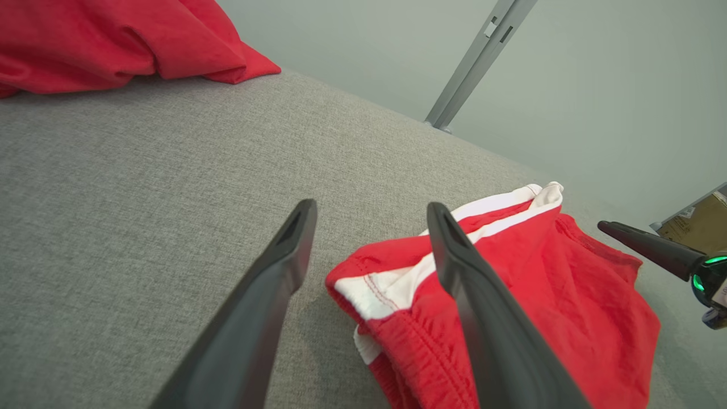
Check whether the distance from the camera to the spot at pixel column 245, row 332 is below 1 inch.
No

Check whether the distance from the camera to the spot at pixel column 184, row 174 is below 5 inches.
No

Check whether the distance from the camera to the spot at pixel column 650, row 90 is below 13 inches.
No

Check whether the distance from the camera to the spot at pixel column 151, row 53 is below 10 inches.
Yes

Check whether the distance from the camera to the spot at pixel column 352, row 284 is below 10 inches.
Yes

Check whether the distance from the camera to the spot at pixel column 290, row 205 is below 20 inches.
Yes

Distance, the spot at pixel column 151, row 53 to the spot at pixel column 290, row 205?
Around 6 inches

